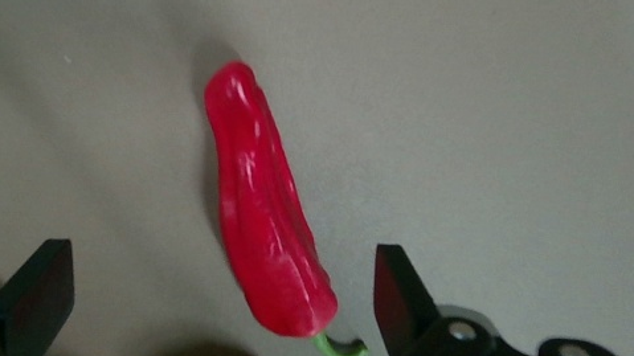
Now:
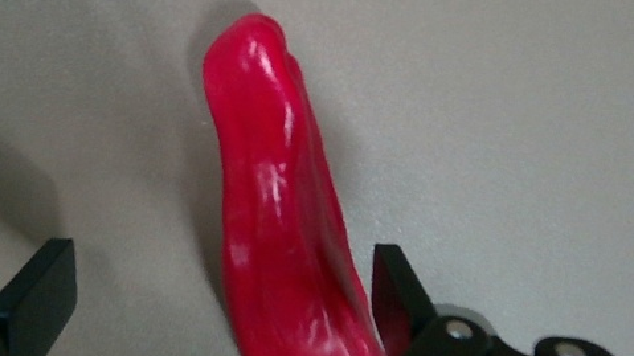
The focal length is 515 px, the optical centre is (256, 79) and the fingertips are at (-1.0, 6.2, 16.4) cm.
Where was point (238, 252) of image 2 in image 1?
[228, 205]
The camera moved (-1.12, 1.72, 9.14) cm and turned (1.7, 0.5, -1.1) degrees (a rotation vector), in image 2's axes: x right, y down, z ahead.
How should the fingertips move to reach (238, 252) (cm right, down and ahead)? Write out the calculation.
Same point in image 1: (228, 205)
Lens distortion: small
With the camera's turn undone = (228, 205) rotated by (-1.7, -0.5, 1.1) degrees = (221, 221)
Shift in y = 221 − 252 = -31 px
Pixels from centre = 221 − 79 = 142 px
Depth = (focal length × move down − pixels from centre × move ahead) / shift = (515 × 1.72 − 142 × 9.14) / (-31) = (885.8 − 1297.88) / (-31) = -412.08 / (-31) = 13.3 cm
Right of the camera = (x − centre x) × depth / focal length = (238 − 256) × 13.3 / 515 = -0.5 cm
Down from the camera = (y − centre y) × depth / focal length = (252 − 79) × 13.3 / 515 = 4.5 cm
From the fingertips = (right, down, depth) − fingertips = (-0.5, 4.5, 13.3) − (-1.0, 6.2, 16.4) = (0.5, -1.7, -3.1) cm
Would closing now pinch that exact spot? no
